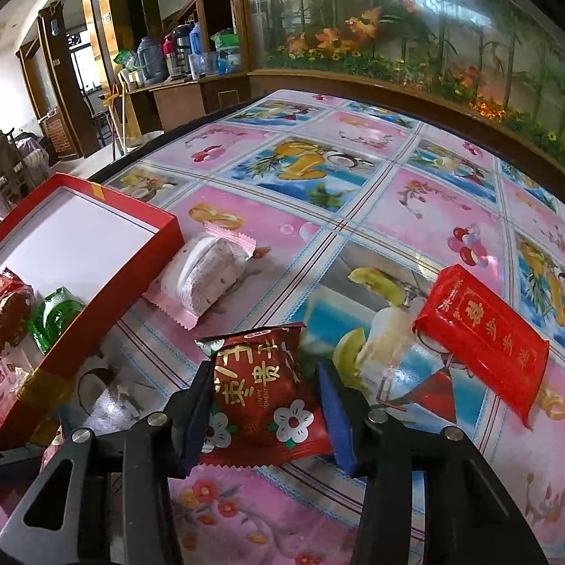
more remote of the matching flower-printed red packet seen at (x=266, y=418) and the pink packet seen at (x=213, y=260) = The pink packet.
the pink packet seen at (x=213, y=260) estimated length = 62 mm.
